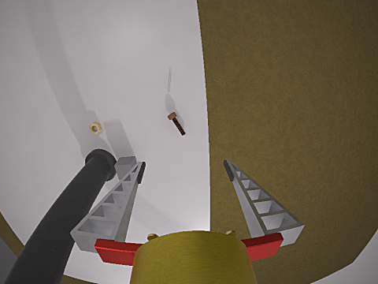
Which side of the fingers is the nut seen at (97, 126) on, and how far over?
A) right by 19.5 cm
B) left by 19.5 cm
B)
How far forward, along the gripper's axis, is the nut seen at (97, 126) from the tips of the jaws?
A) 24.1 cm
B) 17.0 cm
A)
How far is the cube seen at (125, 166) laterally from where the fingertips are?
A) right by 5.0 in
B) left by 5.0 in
B)
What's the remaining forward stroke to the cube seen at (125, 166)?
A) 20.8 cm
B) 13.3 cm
A)
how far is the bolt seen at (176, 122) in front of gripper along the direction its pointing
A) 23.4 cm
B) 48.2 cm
A)
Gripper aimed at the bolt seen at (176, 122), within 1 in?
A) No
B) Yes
A)
